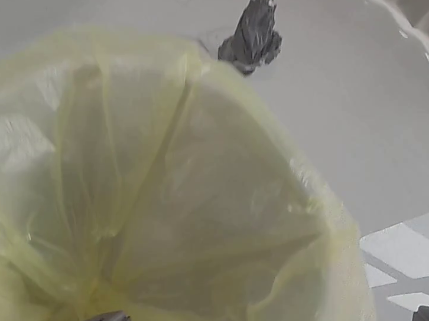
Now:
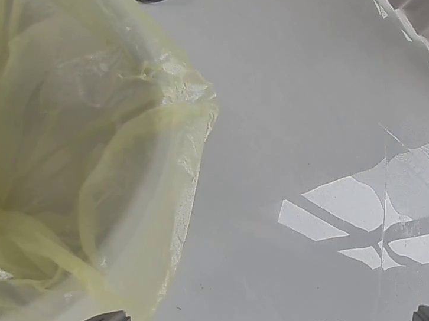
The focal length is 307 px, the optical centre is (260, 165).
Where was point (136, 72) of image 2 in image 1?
[303, 205]
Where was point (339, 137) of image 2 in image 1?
[409, 201]
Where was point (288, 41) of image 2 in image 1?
[357, 107]
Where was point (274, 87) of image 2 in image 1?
[350, 156]
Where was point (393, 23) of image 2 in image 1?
out of view
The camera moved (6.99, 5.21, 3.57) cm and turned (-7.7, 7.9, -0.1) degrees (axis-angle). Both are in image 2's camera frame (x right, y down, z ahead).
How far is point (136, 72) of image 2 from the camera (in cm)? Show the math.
In image 1: (303, 205)
Lens distortion: too large to triangulate
Depth ≈ 16.7 cm
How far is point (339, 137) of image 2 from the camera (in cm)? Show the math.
In image 1: (409, 201)
Lens distortion: too large to triangulate
Depth ≈ 65.4 cm
